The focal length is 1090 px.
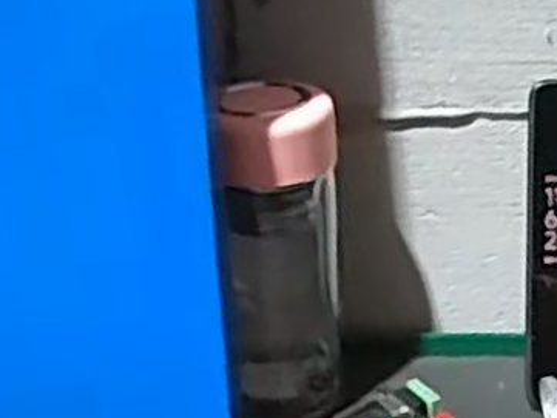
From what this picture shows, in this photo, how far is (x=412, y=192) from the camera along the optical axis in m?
0.563

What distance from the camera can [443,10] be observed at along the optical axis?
20.42 inches

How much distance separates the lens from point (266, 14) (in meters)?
0.543

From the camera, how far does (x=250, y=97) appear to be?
493 mm

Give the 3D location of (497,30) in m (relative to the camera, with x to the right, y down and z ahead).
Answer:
(0.106, -0.087, 0.520)

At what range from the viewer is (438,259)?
576mm

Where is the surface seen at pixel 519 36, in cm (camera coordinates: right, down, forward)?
(11.6, -8.4, 52.0)

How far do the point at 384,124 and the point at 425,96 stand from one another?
0.082 ft

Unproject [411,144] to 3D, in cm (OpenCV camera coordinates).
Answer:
(6.8, -3.3, 55.3)

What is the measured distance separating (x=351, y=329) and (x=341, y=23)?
159 mm

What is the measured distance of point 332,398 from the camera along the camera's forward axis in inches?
22.00

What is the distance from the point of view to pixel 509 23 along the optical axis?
518 millimetres

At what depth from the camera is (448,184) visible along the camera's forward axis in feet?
1.833

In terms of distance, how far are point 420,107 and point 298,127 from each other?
0.324 feet

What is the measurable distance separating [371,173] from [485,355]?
119 millimetres

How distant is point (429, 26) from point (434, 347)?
0.573 ft

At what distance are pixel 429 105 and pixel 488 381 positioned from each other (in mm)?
146

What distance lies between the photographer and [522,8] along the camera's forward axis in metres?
0.514
